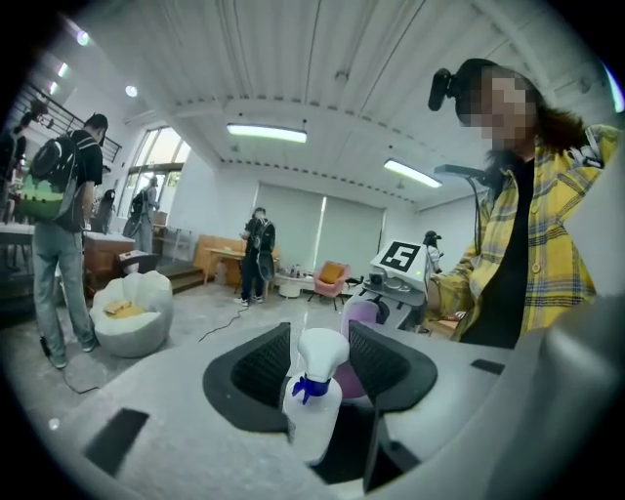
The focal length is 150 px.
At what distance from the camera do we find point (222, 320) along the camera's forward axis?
5.313 feet

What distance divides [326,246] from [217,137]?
3538 millimetres

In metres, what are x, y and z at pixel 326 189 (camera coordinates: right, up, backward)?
(0.198, 1.566, -3.616)

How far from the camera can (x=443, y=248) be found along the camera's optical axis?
3.184 m

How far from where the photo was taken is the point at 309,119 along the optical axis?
1750 mm

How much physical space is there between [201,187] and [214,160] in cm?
80.7

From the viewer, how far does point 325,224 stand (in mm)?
3788

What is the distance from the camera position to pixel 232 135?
216.4 centimetres

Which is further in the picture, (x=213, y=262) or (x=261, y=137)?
(x=213, y=262)

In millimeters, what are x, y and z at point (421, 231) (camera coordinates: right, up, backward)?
(3125, 581, -3967)

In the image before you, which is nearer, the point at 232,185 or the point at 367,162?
the point at 367,162

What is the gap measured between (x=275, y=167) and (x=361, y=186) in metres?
2.277

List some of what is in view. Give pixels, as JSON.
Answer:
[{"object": "white plastic soap dispenser", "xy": [314, 415]}]

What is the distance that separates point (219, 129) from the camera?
6.450 ft

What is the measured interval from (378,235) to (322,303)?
7.936 ft

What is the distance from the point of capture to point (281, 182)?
3444 millimetres

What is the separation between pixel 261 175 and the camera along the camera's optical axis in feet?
11.003
